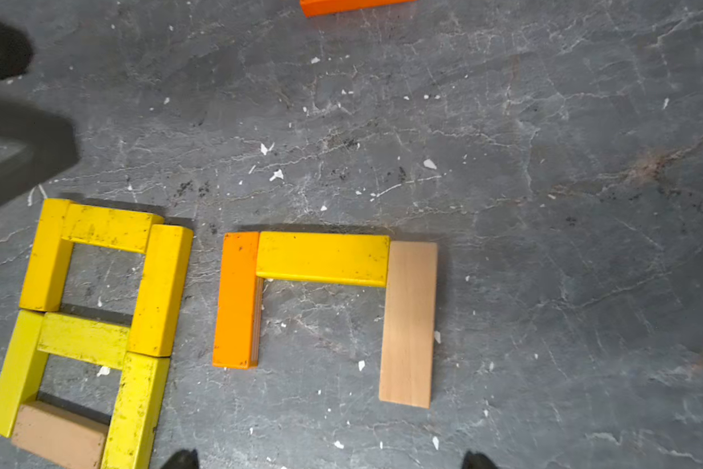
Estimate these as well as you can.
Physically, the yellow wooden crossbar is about 90mm in length.
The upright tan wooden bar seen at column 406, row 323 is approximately 29mm in width.
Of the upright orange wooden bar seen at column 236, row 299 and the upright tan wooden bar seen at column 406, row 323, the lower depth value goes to the upright tan wooden bar.
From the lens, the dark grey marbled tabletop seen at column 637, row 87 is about 229mm away.
